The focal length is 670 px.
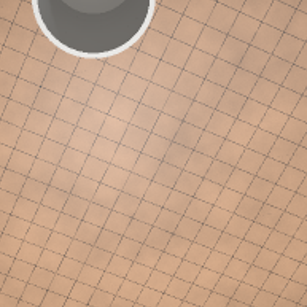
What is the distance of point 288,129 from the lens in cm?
51.9

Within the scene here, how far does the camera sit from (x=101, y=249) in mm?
547

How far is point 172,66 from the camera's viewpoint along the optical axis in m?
0.491

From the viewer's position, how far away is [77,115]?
1.639 feet

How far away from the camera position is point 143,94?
1.632ft
